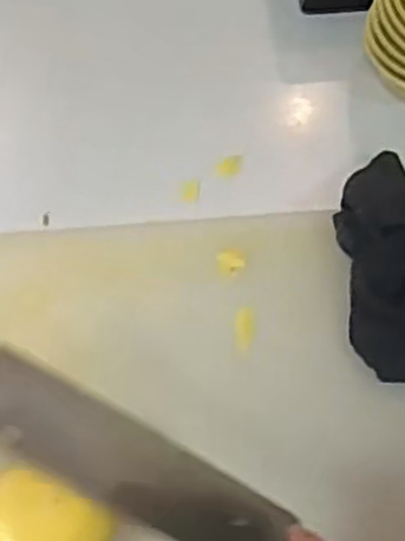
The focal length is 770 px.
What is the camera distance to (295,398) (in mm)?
553

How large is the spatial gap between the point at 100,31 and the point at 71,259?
24.9 cm

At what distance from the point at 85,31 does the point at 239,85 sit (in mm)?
158

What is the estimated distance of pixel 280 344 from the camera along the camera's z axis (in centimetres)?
56.5

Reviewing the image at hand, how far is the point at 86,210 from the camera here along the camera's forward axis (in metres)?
0.629

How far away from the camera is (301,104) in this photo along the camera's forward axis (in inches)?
26.74

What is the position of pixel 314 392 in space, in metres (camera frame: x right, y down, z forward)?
(0.079, 0.087, 0.551)

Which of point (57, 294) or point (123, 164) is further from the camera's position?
point (123, 164)

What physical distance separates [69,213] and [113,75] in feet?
0.508

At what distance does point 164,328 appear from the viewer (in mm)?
583

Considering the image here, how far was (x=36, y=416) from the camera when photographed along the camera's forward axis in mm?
368

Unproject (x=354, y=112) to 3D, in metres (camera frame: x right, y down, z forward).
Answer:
(0.132, -0.137, 0.676)

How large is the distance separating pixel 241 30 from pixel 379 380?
0.356 m

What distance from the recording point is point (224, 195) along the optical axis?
63.4 cm

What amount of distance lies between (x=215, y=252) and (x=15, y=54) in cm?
28.6

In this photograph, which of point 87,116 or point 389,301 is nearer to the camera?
point 389,301

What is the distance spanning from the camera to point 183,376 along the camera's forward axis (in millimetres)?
572

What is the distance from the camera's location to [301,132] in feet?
2.196

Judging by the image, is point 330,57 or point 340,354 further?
point 330,57

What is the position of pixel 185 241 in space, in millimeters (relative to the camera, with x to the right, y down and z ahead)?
(-13, -23, 602)

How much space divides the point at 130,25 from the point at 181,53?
5.8cm

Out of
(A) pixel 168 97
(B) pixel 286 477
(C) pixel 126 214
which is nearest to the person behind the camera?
(B) pixel 286 477

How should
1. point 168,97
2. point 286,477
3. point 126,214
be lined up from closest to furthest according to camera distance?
point 286,477 → point 126,214 → point 168,97
